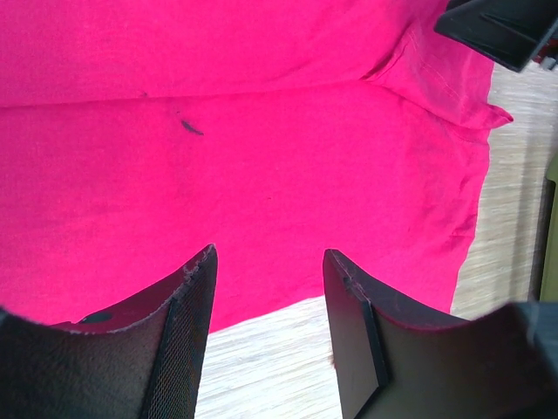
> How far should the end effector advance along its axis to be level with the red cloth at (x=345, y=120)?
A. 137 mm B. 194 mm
B
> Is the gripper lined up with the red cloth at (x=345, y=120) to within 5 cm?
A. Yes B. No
B
